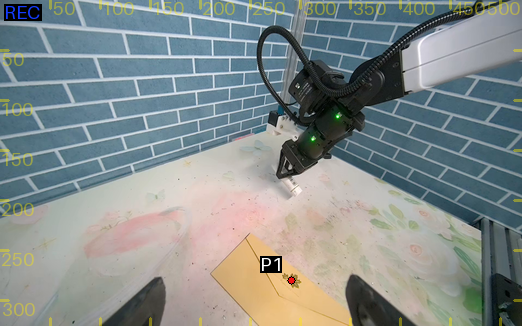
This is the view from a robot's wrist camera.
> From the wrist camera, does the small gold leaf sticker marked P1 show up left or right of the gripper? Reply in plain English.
I'd say right.
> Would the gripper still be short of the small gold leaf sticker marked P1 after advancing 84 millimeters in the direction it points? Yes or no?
yes
